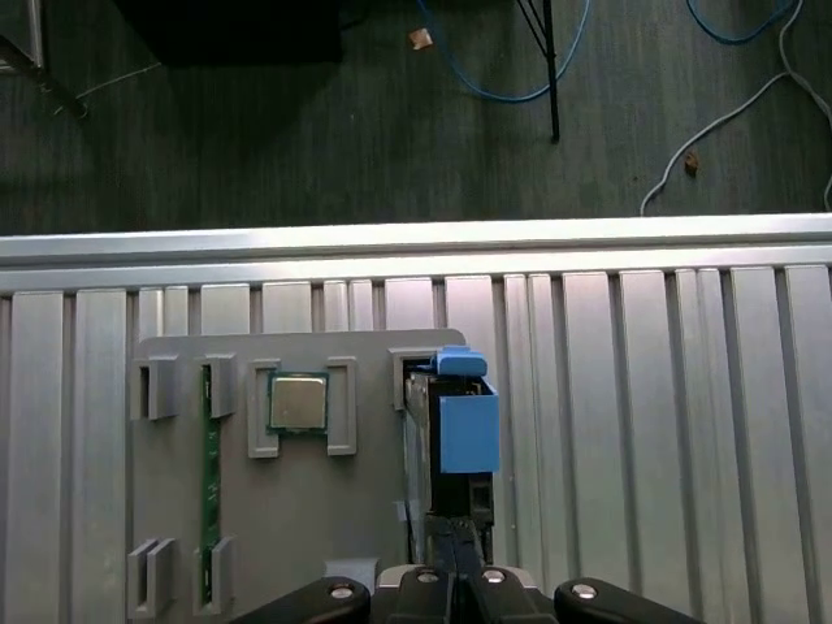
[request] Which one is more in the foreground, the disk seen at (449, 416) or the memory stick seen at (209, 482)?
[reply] The disk
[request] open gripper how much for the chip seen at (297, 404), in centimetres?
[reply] 3.3 cm
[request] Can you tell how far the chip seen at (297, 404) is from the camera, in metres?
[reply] 0.306 m
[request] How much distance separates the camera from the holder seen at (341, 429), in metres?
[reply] 0.311 m
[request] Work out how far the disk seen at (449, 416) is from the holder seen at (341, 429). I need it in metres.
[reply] 0.152 m
